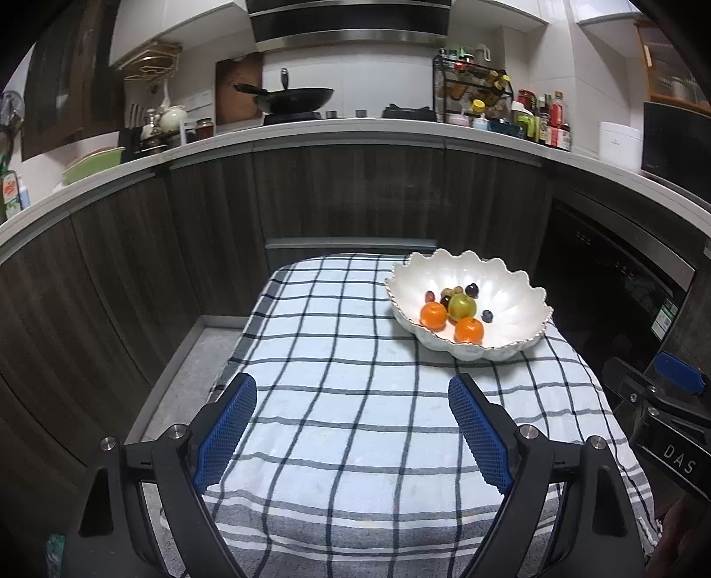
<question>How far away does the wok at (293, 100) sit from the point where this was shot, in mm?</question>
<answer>779 mm.</answer>
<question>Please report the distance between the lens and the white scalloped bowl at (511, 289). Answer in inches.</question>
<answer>18.0 in.</answer>
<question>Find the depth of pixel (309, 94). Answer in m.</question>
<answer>0.771 m.</answer>
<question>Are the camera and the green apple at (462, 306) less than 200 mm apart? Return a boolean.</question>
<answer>False</answer>
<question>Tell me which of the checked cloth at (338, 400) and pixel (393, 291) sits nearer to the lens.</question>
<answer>The checked cloth at (338, 400).</answer>
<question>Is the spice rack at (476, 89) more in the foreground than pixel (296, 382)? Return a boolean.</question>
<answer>False</answer>
